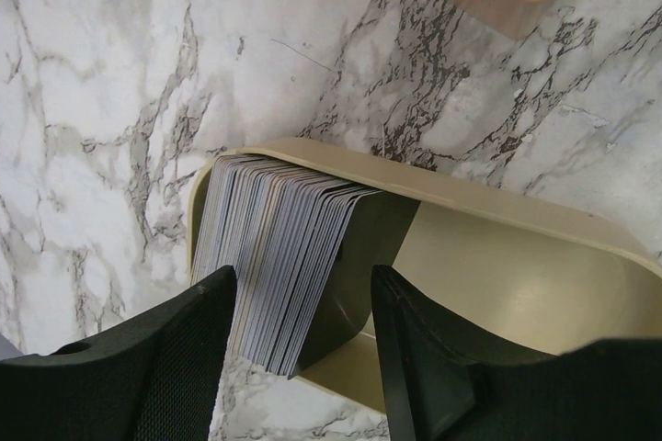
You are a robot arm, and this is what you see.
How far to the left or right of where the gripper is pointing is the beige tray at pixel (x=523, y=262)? Right 92 millimetres
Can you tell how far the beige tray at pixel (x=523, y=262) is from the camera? 166 millimetres
